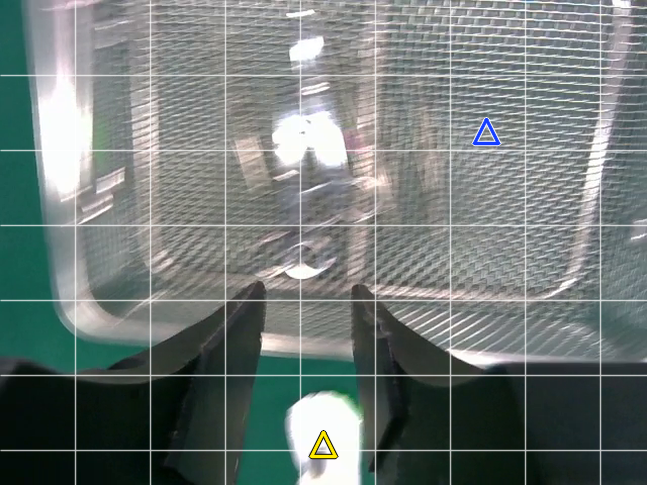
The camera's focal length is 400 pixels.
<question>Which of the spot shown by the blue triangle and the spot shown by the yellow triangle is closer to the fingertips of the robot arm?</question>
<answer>spot shown by the blue triangle</answer>
